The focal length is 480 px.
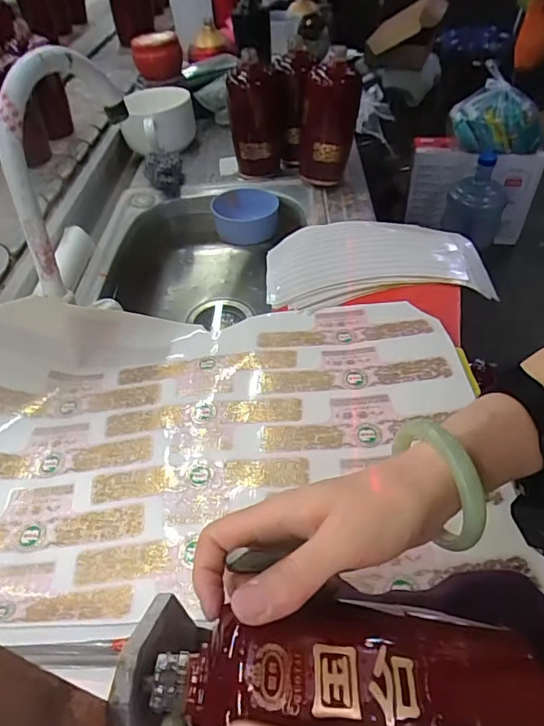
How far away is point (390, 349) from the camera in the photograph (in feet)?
1.668

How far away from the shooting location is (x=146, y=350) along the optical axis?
554mm

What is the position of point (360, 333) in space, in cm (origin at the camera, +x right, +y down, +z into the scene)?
(9.8, -3.2, 53.4)

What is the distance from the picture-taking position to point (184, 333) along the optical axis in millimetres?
568

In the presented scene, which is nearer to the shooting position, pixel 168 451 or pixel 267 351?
pixel 168 451

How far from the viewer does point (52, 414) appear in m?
0.485

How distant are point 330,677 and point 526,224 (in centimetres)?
232.5

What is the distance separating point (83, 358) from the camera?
0.516 meters

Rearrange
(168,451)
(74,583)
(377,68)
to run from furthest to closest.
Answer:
1. (377,68)
2. (168,451)
3. (74,583)

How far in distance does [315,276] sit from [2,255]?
438 mm

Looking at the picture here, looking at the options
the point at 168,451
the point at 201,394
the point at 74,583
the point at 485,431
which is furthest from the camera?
the point at 201,394

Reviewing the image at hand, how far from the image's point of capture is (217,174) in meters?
0.864

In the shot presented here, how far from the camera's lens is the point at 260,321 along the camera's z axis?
56.4 cm

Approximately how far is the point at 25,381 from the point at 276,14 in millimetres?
1339

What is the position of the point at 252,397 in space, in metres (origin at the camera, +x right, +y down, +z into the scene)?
(-0.019, 0.035, 0.478)

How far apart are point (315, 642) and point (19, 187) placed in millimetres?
422

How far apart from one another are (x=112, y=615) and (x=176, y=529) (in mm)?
76

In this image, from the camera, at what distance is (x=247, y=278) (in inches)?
30.78

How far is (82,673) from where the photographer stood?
32.8 cm

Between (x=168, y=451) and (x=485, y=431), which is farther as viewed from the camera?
(x=168, y=451)

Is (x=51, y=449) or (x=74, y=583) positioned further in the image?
(x=51, y=449)

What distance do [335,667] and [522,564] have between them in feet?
0.686

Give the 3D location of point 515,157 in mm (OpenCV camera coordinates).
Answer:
(949, -799, 1867)
